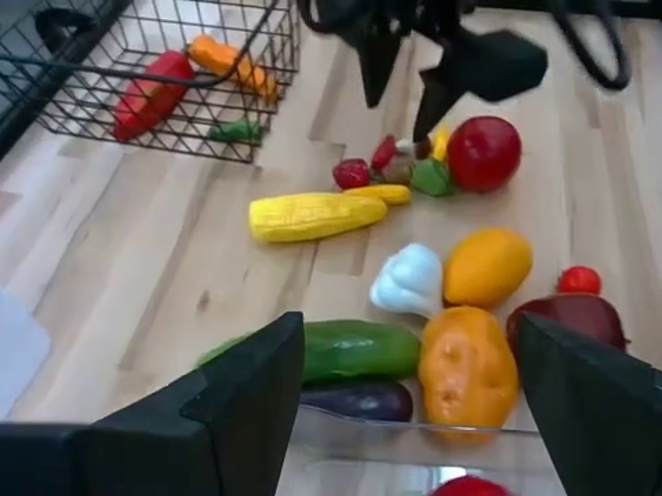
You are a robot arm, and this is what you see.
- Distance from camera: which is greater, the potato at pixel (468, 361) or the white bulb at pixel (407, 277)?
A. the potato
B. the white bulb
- B. the white bulb
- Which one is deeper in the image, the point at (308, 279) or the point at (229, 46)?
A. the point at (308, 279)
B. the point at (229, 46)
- B. the point at (229, 46)
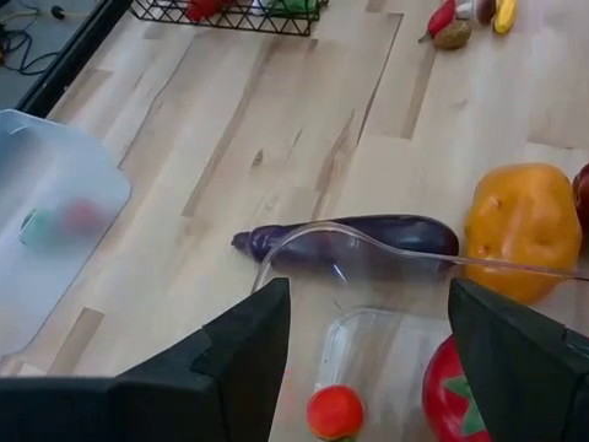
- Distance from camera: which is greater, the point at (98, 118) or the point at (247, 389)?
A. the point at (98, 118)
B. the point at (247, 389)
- A. the point at (98, 118)
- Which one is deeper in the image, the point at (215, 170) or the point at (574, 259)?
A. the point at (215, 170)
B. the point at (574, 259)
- A. the point at (215, 170)
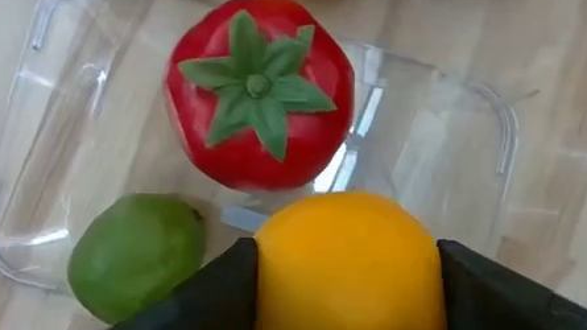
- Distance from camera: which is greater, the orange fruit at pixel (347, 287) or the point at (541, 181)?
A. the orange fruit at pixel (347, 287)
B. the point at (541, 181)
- B. the point at (541, 181)
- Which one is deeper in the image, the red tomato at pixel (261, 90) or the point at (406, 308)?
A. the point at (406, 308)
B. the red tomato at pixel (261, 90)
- B. the red tomato at pixel (261, 90)
